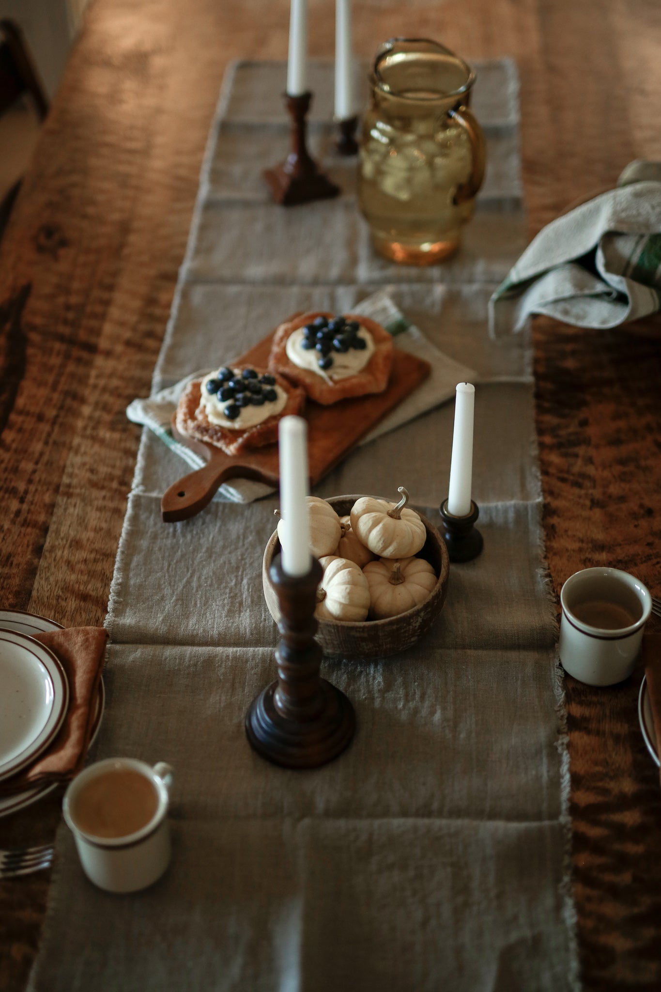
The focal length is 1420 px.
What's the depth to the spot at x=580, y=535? 1.51 m
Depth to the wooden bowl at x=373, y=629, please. 1.30 m
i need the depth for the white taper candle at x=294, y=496 1.13 m
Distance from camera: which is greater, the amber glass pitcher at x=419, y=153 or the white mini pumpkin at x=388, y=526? the amber glass pitcher
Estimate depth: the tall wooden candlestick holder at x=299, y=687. 1.26 m
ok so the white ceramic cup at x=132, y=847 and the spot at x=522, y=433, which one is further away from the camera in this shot the spot at x=522, y=433
